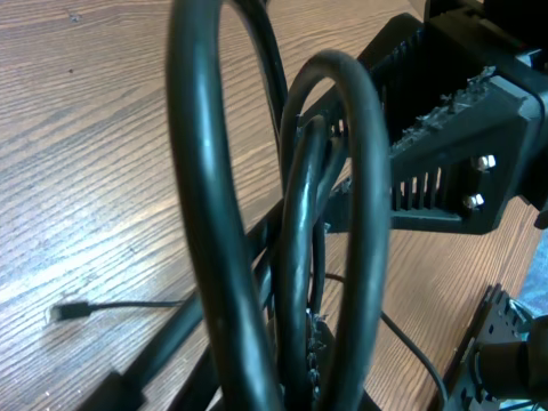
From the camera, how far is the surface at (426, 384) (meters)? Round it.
0.43m

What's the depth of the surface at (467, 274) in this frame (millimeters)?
542mm

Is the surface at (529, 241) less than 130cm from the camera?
yes

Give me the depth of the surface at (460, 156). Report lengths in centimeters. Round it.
12cm

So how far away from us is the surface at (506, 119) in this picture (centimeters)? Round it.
11cm

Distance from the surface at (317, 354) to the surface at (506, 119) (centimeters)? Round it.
9cm

